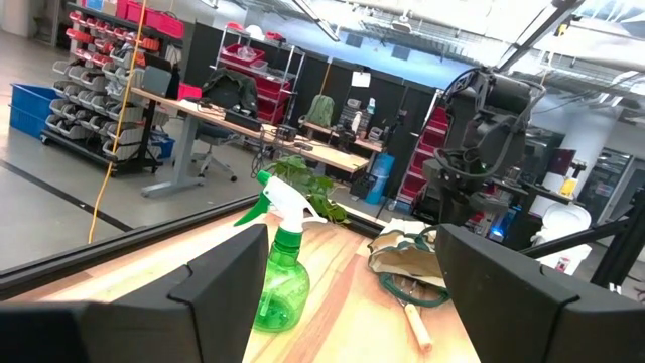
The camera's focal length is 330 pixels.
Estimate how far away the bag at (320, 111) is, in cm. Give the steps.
Physical span ~ 37.4 cm
Edge pixels: (316, 124), (326, 96)
Span in pixels = sqrt((326 - 316)**2 + (124 - 96)**2) = 30 px
Depth = focal length * physical span / span in pixels = 330 * 37.4 / 30 = 411.4 cm
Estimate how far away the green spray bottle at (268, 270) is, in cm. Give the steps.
Physical span ~ 16.5 cm
Edge pixels: (255, 327), (289, 185)
Span in pixels = sqrt((289 - 255)**2 + (327 - 185)**2) = 146 px
Depth = focal length * physical span / span in pixels = 330 * 16.5 / 146 = 37.3 cm
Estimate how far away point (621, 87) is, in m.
3.79
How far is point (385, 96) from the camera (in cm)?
408.9
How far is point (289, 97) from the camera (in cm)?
427.4
